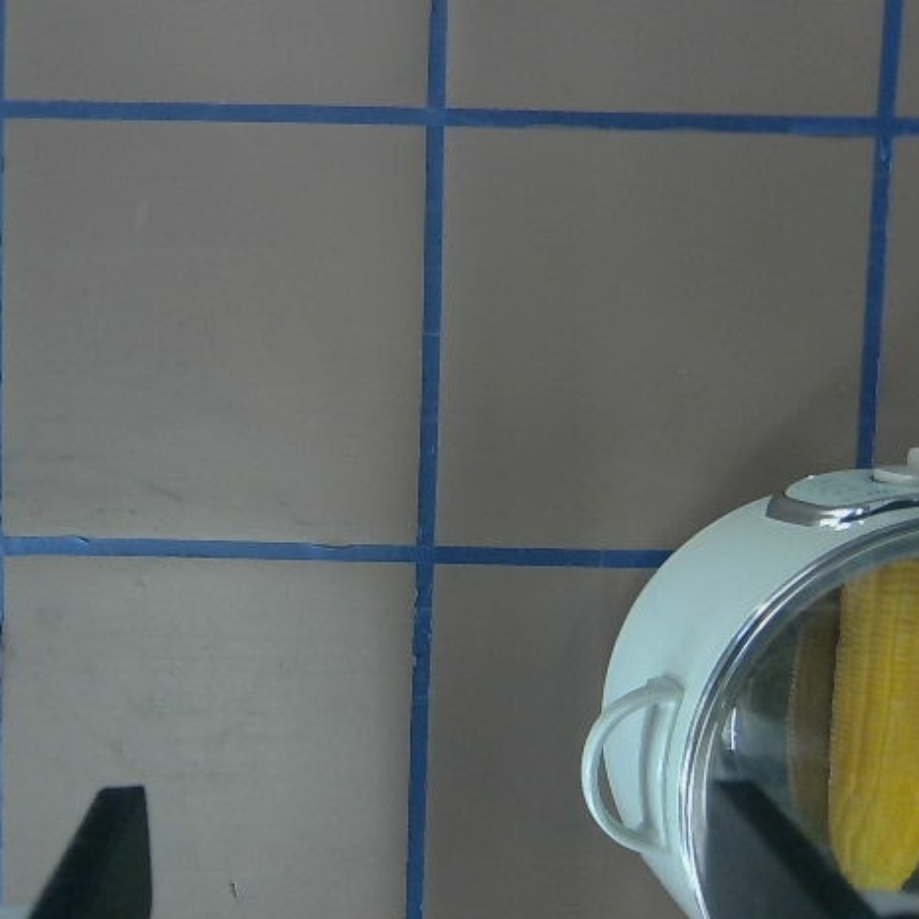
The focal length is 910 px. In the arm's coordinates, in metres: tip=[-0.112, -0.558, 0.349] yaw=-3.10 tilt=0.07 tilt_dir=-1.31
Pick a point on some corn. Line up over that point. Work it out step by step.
Corn: pixel (896, 720)
Spot straight below the gripper: (380, 554)
Gap right in the picture ~ 0.233 m
Gap up in the picture ~ -0.067 m
Picture right, in the arm's axes = (cos(yaw), sin(yaw)) = (cos(-3.10), sin(-3.10)) = (-0.999, -0.042)
Picture up, in the arm's axes = (-sin(yaw), cos(yaw)) = (0.042, -0.999)
Move = gap right * picture right + gap up * picture up = 0.233 * (-0.999, -0.042) + (-0.067) * (0.042, -0.999) = (-0.236, 0.057) m
New position = tip + move = (-0.112, -0.558) + (-0.236, 0.057) = (-0.348, -0.501) m
Length of the move = sqrt((-0.236)**2 + 0.057**2) = 0.243 m
Lined up to begin with (within 0.02 m)? 0.243 >= 0.02, so no
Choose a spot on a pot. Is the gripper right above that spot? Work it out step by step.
Pot: pixel (679, 691)
Spot straight below the gripper: (380, 554)
Gap right in the picture ~ 0.124 m
Gap up in the picture ~ -0.044 m
Picture right, in the arm's axes = (cos(yaw), sin(yaw)) = (cos(-3.10), sin(-3.10)) = (-0.999, -0.042)
Picture up, in the arm's axes = (-sin(yaw), cos(yaw)) = (0.042, -0.999)
Move = gap right * picture right + gap up * picture up = 0.124 * (-0.999, -0.042) + (-0.044) * (0.042, -0.999) = (-0.126, 0.039) m
New position = tip + move = (-0.112, -0.558) + (-0.126, 0.039) = (-0.238, -0.519) m
Length of the move = sqrt((-0.126)**2 + 0.039**2) = 0.132 m
Lined up (within 0.02 m)? 0.132 >= 0.02, so no
